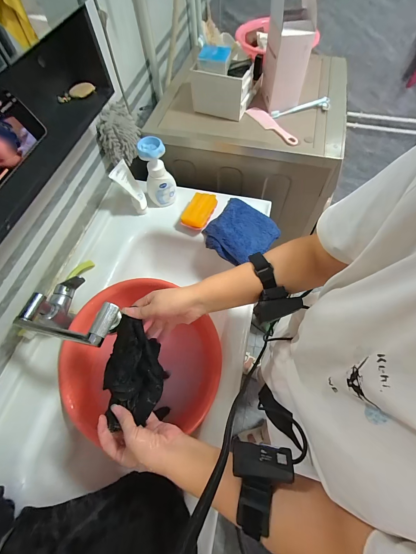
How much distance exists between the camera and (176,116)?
79.0 cm

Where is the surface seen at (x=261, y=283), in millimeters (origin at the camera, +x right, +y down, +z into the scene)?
(83, 10, 378)

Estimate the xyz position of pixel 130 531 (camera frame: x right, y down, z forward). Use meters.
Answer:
(-0.133, 0.442, 0.415)

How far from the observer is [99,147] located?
0.708 metres

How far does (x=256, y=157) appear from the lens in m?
0.743

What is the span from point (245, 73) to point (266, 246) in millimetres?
487

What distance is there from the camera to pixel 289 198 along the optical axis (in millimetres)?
792

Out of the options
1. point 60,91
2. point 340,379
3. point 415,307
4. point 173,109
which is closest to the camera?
point 415,307

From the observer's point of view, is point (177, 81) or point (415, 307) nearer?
point (415, 307)

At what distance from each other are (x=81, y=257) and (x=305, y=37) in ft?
2.721

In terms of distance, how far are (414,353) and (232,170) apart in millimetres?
759

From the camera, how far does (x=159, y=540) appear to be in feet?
1.318

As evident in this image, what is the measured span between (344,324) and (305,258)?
0.131 metres

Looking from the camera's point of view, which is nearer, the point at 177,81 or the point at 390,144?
the point at 177,81

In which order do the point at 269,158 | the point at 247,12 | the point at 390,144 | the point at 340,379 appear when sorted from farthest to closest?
the point at 390,144
the point at 247,12
the point at 269,158
the point at 340,379

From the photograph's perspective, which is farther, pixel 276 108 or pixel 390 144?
pixel 390 144

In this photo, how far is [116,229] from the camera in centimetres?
77.0

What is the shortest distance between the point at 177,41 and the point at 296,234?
3.082 feet

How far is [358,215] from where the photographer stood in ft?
0.882

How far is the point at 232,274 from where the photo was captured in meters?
0.385

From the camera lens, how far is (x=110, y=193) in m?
0.755

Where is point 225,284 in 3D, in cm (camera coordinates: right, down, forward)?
(2.8, 1.2, 38.0)

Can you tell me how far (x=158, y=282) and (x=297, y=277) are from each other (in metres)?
0.327
